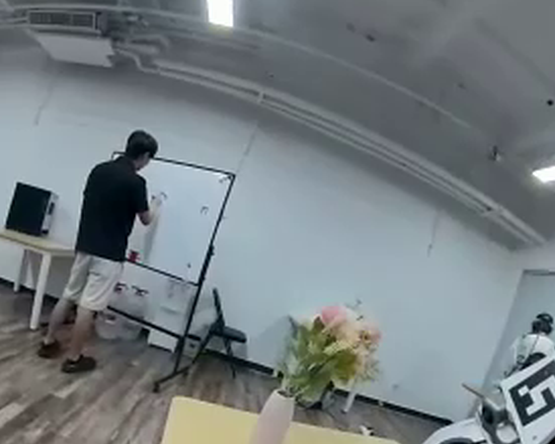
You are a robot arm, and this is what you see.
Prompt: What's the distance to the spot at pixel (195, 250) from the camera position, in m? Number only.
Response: 2.36

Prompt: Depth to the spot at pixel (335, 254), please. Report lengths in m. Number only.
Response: 3.57

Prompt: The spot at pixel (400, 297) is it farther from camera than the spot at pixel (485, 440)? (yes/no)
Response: yes

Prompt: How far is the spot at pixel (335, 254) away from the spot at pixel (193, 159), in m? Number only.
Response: 1.95

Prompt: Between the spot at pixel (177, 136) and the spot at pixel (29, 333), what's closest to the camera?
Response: spot at pixel (29, 333)

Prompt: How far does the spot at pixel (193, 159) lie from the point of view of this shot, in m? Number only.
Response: 3.55

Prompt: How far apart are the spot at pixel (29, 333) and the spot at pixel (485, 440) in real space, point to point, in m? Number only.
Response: 3.00

